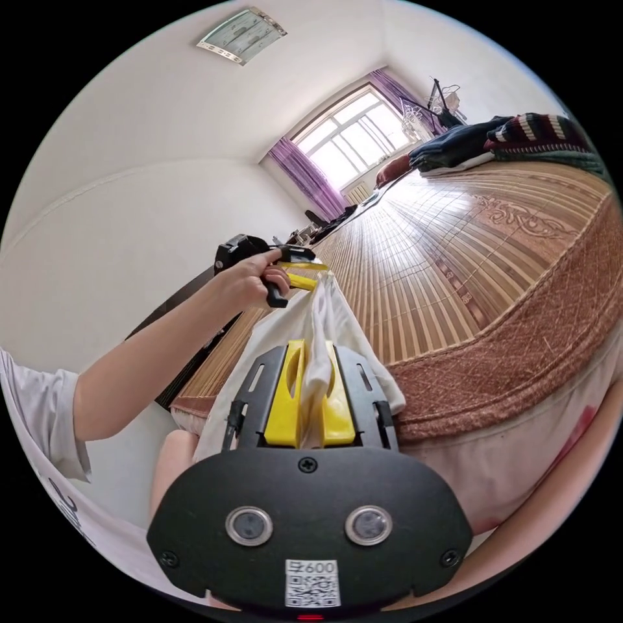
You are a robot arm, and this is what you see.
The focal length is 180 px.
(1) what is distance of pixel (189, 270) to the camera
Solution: 78in
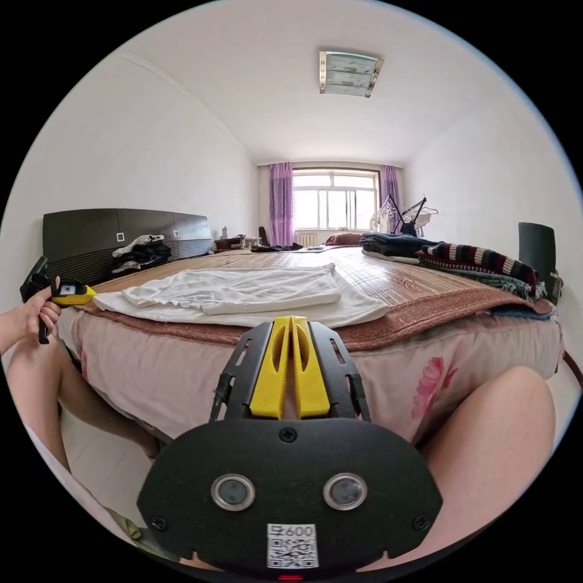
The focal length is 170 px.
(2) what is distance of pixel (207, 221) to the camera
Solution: 111in
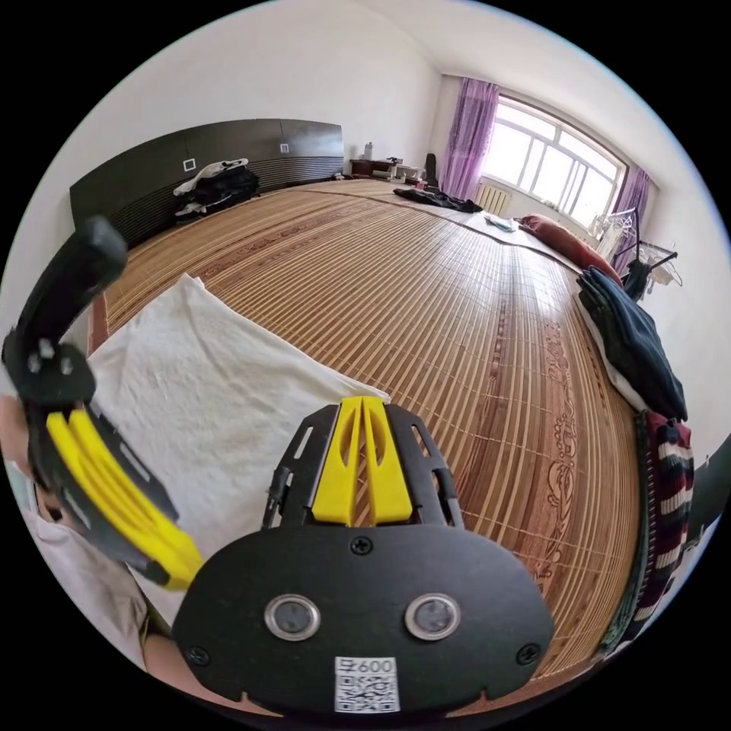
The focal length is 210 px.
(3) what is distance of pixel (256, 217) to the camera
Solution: 27in
